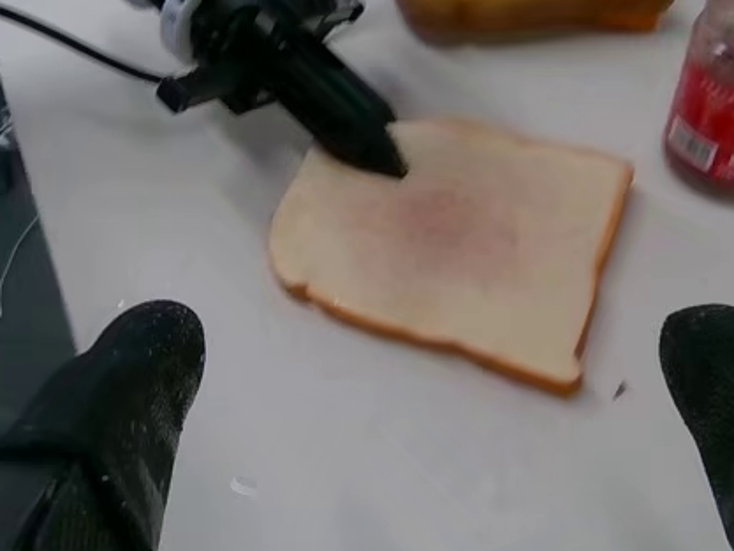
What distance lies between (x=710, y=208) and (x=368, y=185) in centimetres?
14.1

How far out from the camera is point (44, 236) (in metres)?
0.32

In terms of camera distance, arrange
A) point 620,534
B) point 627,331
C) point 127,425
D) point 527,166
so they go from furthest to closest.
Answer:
point 527,166
point 627,331
point 620,534
point 127,425

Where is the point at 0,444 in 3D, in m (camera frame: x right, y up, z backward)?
(-0.035, -0.016, -0.066)

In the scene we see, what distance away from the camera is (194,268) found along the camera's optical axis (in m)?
0.30

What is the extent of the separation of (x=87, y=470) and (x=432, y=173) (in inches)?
9.92

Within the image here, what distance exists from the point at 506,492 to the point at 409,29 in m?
0.27

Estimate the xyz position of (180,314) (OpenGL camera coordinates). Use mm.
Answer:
(-26, -5, -97)

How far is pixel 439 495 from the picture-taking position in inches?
8.82

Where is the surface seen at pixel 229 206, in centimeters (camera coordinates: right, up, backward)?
(-6.2, 3.1, -31.5)

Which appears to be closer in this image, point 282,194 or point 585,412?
point 585,412

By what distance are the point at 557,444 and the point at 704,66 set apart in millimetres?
152

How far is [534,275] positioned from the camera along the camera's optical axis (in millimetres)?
267

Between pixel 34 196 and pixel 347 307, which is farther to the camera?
pixel 34 196

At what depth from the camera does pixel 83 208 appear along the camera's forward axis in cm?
33.0

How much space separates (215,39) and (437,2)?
12.2 centimetres

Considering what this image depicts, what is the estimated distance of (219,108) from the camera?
361 mm

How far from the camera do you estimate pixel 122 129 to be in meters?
0.36

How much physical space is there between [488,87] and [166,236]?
0.17 meters

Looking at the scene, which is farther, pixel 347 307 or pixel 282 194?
pixel 282 194

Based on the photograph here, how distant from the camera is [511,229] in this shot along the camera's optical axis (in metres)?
0.28

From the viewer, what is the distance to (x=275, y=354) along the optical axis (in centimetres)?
26.3

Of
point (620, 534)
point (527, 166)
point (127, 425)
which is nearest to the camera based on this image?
point (127, 425)
